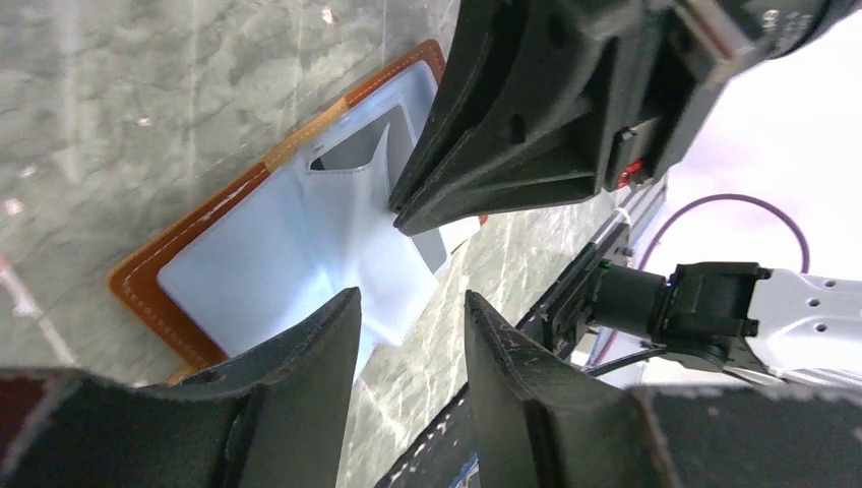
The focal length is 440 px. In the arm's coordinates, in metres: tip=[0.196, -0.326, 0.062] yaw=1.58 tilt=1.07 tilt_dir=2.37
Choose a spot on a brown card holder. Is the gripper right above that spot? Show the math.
Brown card holder: pixel (133, 284)
Going straight down, the gripper lands at: (335, 276)
Gap right in the picture ≈ -0.067 m
Gap up in the picture ≈ 0.012 m
Picture right, in the arm's axes = (cos(yaw), sin(yaw)) = (cos(1.58), sin(1.58)) = (-0.009, 1.000)
Picture up, in the arm's axes = (-sin(yaw), cos(yaw)) = (-1.000, -0.009)
Move = gap right · picture right + gap up · picture up = -0.067 · (-0.009, 1.000) + 0.012 · (-1.000, -0.009) = (-0.011, -0.067) m
Target = tip + move = (0.196, -0.326) + (-0.011, -0.067) = (0.185, -0.393) m
Length of the move = √((-0.011)² + (-0.067)²) = 0.068 m
Lined up (within 0.02 m)? 0.068 ≥ 0.02, so no
